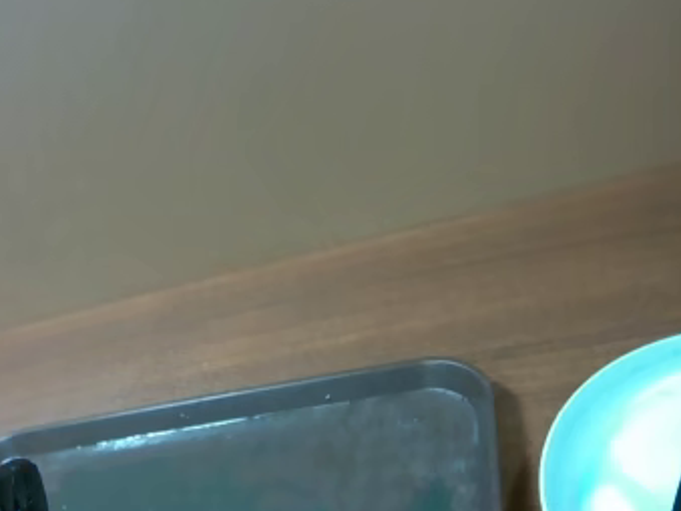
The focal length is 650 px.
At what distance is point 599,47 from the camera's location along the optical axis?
0.530 m

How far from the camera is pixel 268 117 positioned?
23.51 inches

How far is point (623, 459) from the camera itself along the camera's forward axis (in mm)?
299

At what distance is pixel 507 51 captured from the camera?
542 mm

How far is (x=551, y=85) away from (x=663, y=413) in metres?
0.327

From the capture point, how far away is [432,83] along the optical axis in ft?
1.845

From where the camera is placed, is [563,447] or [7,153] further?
[7,153]

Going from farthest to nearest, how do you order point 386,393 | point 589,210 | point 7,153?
point 7,153 > point 589,210 > point 386,393

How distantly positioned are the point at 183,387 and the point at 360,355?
0.146 metres

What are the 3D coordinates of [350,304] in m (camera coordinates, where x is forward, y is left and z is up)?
(0.535, -0.009, -0.040)

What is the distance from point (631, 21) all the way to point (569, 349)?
29.2 centimetres

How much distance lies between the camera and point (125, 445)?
0.463m

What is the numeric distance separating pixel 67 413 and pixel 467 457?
13.61 inches

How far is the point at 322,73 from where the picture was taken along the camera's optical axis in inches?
22.49

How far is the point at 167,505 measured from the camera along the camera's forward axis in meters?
0.390

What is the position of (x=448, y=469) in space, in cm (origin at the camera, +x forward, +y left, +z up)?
(34.0, -5.7, -11.2)

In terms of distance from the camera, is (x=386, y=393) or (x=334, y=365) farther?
(x=334, y=365)

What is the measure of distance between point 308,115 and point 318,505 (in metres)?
0.356

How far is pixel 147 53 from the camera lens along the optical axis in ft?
1.913

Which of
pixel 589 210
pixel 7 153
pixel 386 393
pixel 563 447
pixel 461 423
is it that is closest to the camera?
pixel 563 447

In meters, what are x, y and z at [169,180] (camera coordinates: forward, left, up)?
(0.640, 0.166, 0.073)

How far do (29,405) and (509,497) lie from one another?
1.430ft
